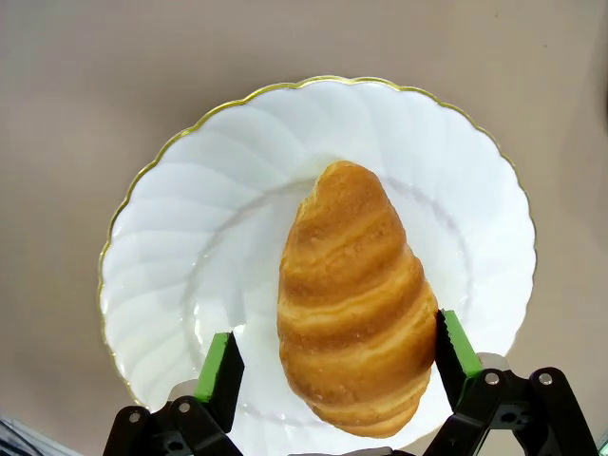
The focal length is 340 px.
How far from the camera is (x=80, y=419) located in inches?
7.23

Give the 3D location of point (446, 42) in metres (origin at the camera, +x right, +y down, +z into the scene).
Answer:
(0.066, -0.088, 0.133)

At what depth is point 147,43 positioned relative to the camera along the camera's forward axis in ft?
0.38

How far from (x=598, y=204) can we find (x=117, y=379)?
0.34 metres

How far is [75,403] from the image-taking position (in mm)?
177

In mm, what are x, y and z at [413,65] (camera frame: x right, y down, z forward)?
(49, -75, 135)

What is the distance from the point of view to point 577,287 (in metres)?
0.20

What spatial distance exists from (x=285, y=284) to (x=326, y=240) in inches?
0.92

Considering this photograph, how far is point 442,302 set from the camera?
170 mm

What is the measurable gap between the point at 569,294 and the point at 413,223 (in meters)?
0.17

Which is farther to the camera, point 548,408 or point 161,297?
point 161,297

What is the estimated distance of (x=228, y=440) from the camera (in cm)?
7.6

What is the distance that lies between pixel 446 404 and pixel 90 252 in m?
0.23

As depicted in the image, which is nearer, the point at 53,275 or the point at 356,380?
the point at 356,380

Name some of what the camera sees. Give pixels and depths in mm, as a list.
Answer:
- round white scalloped plate (189, 237): 139 mm

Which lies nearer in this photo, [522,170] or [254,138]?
[254,138]

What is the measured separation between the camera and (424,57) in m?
0.14

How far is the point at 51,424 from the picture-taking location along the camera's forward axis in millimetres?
184
